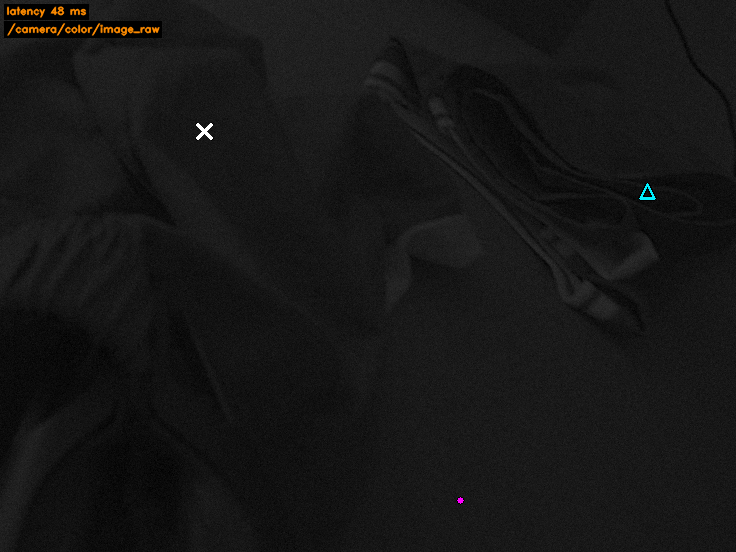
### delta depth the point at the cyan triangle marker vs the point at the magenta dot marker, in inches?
5.0 in.

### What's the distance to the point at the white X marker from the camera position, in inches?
7.8 in.

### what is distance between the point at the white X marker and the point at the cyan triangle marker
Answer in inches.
9.3 in.

